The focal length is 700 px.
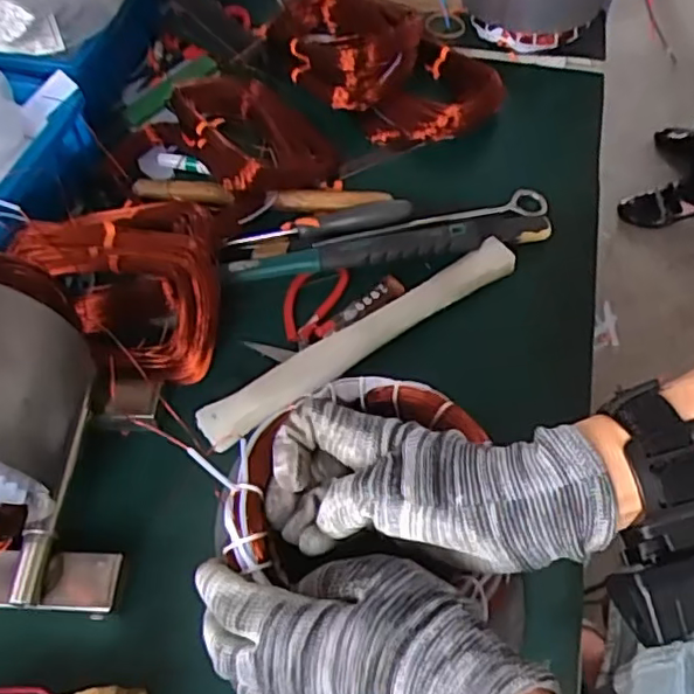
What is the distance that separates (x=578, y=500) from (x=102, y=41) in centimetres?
58.6

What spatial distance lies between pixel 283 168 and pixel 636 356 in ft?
3.278

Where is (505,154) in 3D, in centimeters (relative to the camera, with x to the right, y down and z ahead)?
(16.4, -19.9, 72.5)

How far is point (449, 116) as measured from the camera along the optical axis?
0.675 metres

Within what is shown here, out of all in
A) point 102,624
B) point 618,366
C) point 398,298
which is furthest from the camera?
point 618,366

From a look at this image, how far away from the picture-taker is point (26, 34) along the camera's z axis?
1.987ft

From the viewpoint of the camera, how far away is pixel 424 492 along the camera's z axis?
11.17 inches

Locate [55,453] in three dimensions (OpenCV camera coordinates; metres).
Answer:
(-0.214, 0.078, 0.514)

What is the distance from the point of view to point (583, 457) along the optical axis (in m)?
0.276

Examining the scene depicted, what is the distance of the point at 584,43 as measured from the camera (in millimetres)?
745

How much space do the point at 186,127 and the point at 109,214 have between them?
0.114 m

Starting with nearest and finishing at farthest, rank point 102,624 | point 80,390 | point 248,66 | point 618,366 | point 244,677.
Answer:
point 244,677 < point 102,624 < point 80,390 < point 248,66 < point 618,366

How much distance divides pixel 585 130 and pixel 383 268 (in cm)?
29.7

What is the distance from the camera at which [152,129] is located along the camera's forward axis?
68.1cm

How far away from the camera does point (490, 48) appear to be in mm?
767

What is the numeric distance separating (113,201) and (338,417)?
0.460 m

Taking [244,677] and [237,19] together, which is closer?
[244,677]

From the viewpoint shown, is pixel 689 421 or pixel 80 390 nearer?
pixel 689 421

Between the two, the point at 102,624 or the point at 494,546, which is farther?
the point at 102,624

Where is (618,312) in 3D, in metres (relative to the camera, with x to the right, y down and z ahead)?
(0.556, -0.071, 1.433)

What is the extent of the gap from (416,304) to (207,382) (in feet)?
0.599

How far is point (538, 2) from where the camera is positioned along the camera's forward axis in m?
0.857

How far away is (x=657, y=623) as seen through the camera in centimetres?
28.0
